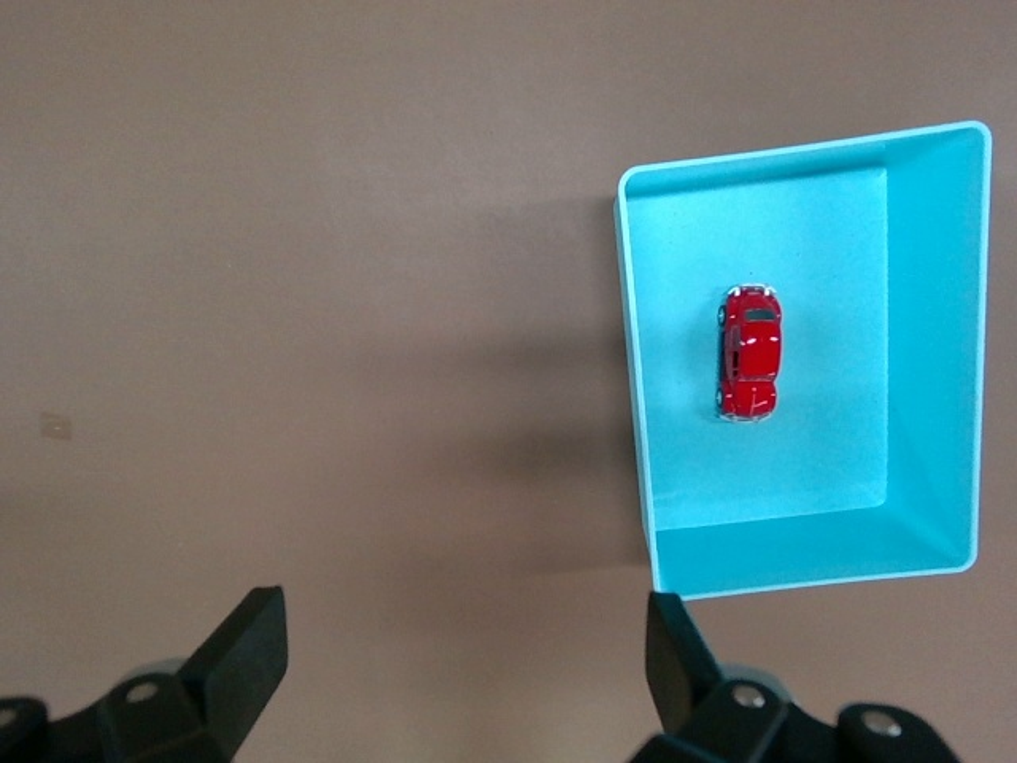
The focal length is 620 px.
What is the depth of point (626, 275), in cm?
43.4
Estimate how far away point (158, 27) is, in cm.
49.0
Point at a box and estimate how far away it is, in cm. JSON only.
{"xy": [633, 366], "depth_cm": 45.6}
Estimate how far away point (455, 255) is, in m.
0.52
